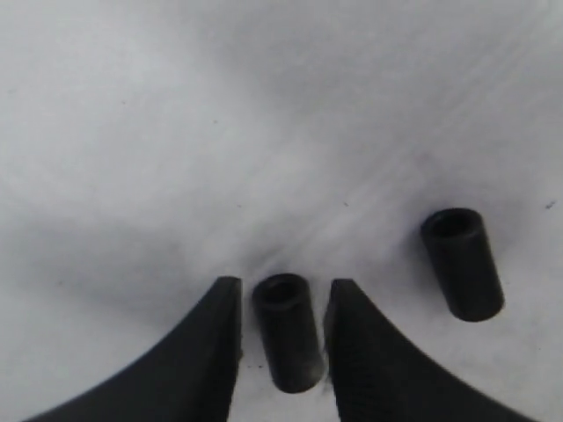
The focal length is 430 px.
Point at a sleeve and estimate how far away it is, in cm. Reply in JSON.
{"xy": [288, 338], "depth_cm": 13.4}
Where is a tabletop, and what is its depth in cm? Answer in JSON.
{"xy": [176, 131], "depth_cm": 12.2}
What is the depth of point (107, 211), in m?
0.127
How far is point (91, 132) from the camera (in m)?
0.119
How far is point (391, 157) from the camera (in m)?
0.133
